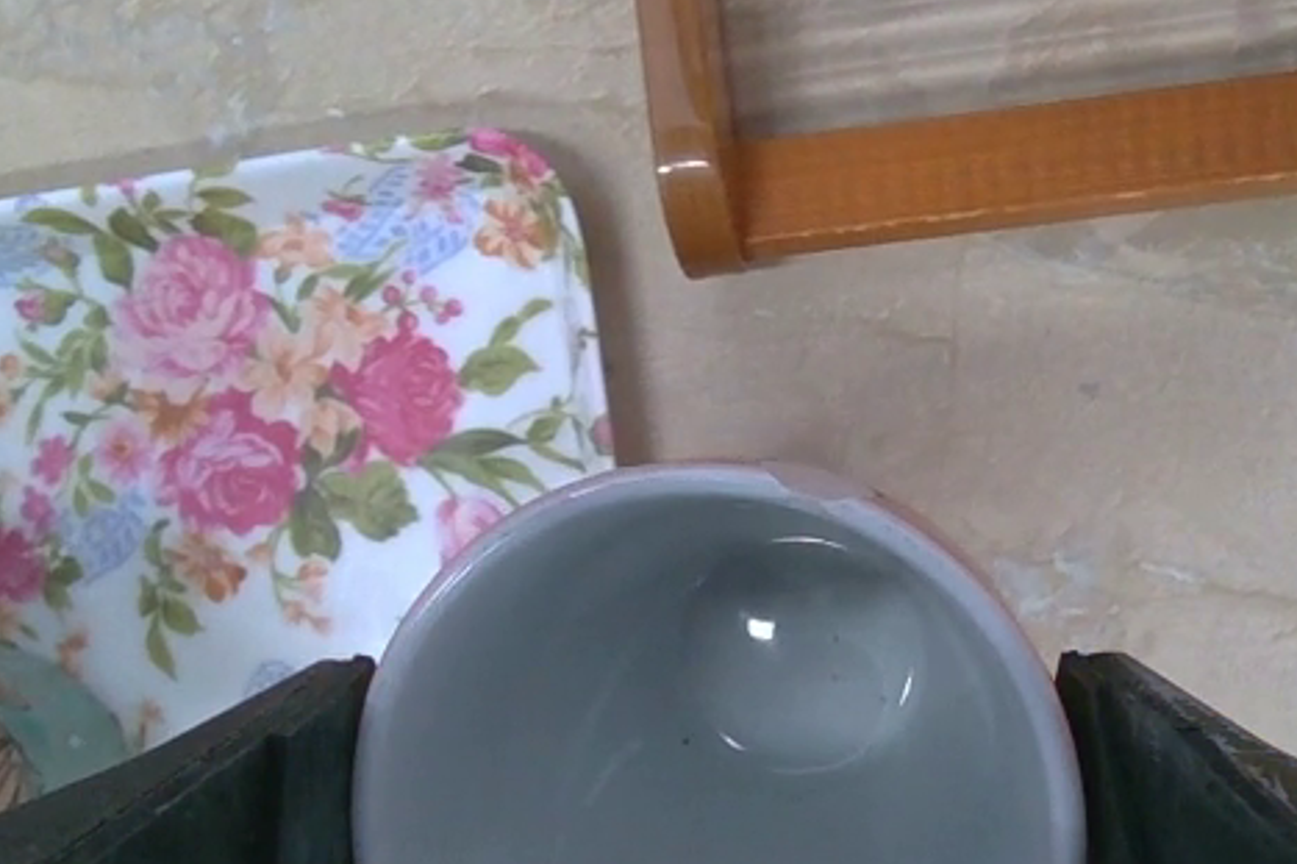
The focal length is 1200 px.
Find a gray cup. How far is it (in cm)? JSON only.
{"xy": [717, 857], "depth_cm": 15.5}
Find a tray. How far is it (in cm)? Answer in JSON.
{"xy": [151, 381], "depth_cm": 24.7}
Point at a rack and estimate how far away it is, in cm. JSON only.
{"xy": [1259, 137], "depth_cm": 20.4}
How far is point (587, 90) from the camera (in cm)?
23.9
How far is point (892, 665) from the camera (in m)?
0.169
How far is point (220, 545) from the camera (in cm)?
24.8
